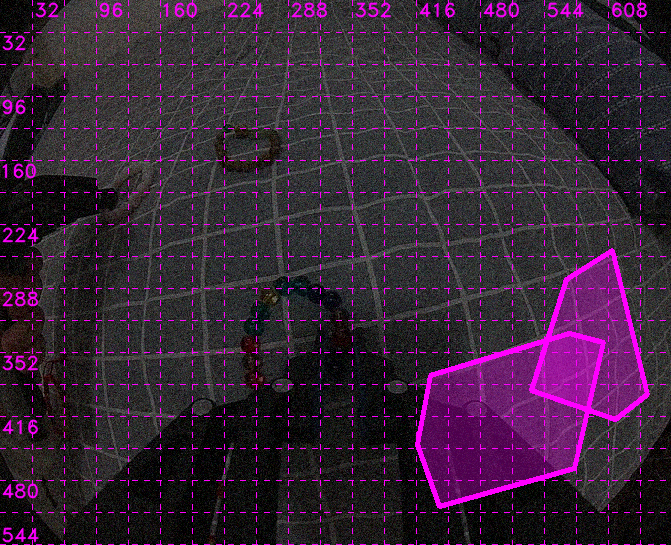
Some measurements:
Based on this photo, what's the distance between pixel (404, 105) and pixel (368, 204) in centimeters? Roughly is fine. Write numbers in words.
Fourteen centimetres.
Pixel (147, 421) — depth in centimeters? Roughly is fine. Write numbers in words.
Eleven centimetres.
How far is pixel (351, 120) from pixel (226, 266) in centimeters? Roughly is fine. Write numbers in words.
Sixteen centimetres.
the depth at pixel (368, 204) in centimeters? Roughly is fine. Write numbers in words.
Sixteen centimetres.
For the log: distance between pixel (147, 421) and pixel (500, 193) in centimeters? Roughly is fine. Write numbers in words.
Twenty-nine centimetres.
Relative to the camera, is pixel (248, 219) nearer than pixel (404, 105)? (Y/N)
Y.
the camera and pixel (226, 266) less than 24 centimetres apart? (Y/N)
Y.
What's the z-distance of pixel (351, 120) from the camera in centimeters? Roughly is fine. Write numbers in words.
Twenty centimetres.
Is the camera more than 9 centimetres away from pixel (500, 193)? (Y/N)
Y.
